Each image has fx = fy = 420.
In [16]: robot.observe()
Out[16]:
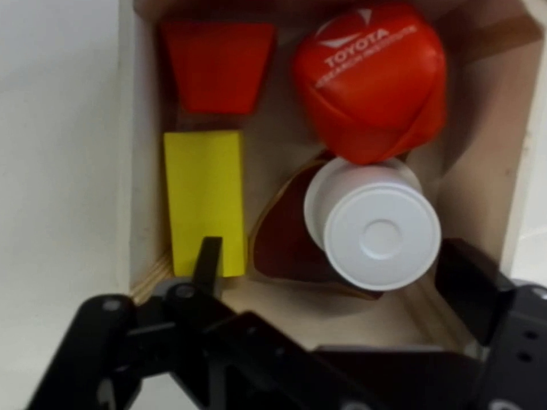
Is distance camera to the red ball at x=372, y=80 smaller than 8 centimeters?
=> nope
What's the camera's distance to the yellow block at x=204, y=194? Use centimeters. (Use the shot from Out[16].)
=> approx. 16.2 centimeters
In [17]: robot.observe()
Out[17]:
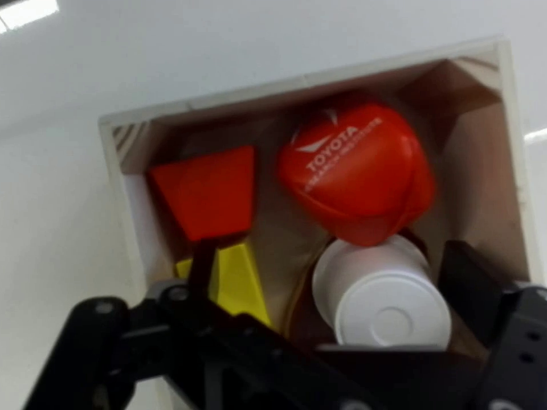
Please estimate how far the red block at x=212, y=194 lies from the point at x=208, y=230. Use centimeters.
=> approx. 1.4 centimeters
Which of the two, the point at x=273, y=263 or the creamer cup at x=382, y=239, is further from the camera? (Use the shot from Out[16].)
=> the point at x=273, y=263
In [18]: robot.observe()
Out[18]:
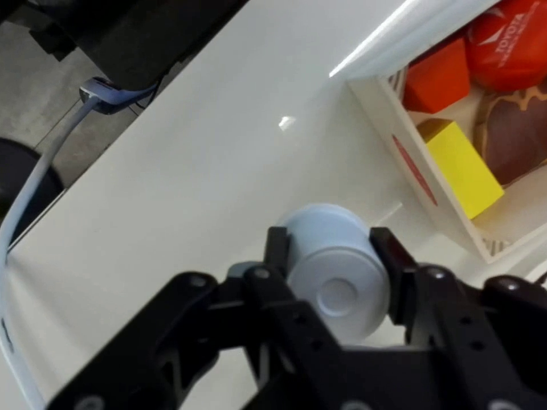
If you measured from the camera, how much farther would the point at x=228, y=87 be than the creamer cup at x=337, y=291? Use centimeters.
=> approx. 13.0 centimeters
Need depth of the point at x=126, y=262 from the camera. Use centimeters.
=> approx. 30.1 centimeters
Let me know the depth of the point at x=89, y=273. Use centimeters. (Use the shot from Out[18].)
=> approx. 30.1 centimeters
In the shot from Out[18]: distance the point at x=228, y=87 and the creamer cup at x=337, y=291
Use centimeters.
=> approx. 17.7 centimeters
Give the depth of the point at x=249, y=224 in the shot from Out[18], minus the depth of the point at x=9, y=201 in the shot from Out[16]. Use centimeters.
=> 9.9 centimeters
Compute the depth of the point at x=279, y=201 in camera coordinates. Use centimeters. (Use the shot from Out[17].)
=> approx. 19.4 centimeters
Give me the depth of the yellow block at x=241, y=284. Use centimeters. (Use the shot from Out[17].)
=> approx. 16.5 centimeters
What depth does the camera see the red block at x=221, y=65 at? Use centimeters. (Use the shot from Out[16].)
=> approx. 14.8 centimeters
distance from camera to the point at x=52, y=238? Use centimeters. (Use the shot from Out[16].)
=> approx. 20.7 centimeters
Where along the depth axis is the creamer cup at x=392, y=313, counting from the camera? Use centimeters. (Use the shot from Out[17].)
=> approx. 13.4 centimeters
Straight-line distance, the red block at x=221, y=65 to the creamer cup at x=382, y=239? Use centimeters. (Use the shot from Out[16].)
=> approx. 8.2 centimeters
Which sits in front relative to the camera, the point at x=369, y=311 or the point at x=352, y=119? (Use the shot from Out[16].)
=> the point at x=352, y=119
